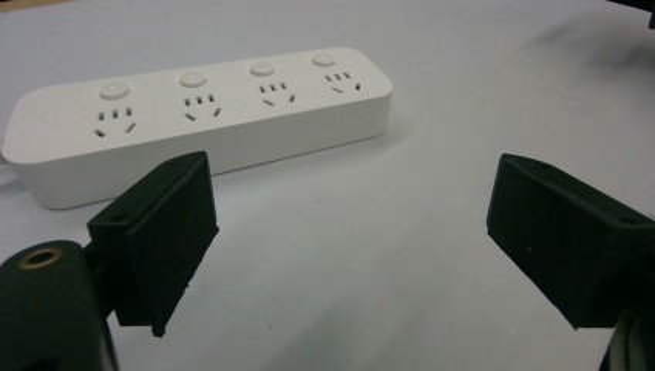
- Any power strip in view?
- Yes.
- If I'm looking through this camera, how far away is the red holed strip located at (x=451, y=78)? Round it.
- No red holed strip in view.
